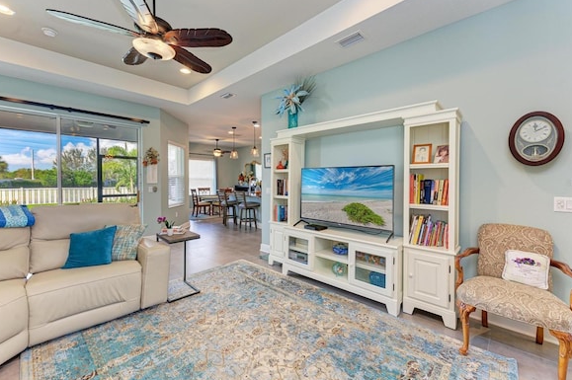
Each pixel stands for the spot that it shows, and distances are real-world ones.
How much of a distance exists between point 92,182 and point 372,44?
512cm

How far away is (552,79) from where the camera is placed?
6.54 feet

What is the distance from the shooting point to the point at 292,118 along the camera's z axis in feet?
11.6

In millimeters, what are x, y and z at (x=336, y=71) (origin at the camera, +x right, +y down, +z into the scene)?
(683, -1605, 3304)

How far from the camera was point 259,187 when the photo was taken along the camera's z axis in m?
8.63

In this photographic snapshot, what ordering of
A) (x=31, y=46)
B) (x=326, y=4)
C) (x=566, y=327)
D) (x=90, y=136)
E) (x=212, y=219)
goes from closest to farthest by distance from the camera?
(x=566, y=327) → (x=326, y=4) → (x=31, y=46) → (x=90, y=136) → (x=212, y=219)

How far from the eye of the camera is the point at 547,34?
1997 mm

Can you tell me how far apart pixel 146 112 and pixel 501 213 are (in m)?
5.90

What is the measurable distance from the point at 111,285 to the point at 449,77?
3.76 m

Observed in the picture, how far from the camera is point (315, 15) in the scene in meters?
2.68

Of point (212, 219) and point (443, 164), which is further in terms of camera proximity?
point (212, 219)

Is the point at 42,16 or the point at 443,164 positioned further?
the point at 42,16

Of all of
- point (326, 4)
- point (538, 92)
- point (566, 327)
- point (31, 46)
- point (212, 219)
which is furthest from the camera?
point (212, 219)

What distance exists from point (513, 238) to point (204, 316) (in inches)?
110

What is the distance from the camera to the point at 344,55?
2.98 meters

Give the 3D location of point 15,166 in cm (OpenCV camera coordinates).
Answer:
(-414, -37, 378)

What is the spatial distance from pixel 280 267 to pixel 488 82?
3284 mm

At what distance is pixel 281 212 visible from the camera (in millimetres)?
3800

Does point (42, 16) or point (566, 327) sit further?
point (42, 16)

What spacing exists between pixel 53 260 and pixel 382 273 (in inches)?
124

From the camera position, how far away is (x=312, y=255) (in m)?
3.13

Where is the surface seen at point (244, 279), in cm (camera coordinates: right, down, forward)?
(-53, 116, 324)

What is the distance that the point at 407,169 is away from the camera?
8.06ft
